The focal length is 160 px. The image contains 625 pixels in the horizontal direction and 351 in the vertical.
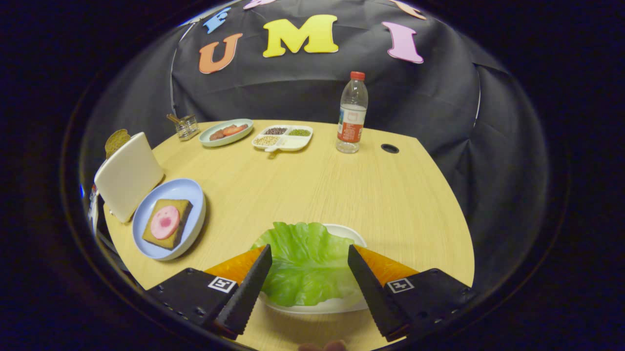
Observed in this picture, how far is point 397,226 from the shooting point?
0.22m

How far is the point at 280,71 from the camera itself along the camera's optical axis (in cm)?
53.4

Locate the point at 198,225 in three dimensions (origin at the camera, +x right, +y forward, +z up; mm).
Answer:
(-179, 176, -82)

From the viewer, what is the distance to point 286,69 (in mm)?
526

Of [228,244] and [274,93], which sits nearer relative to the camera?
[228,244]

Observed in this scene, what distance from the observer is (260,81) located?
570 millimetres

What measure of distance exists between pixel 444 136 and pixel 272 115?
0.90 metres

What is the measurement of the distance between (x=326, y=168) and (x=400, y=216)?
0.631ft

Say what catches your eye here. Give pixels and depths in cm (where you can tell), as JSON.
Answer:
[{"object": "blue plate", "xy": [190, 187], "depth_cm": 24.4}, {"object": "toaster", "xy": [128, 175]}, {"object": "white tray", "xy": [349, 233], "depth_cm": 19.8}]

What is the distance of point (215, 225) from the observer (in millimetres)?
205

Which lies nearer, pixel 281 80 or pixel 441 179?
pixel 441 179

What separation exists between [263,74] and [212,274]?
0.82m

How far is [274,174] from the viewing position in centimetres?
32.4

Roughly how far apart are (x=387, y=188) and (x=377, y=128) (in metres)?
0.49

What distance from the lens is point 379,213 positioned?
0.24 m

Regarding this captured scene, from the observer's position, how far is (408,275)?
2.88 inches

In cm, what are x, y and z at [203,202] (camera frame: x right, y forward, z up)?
(-18.8, 20.8, -4.5)

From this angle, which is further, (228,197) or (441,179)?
(441,179)
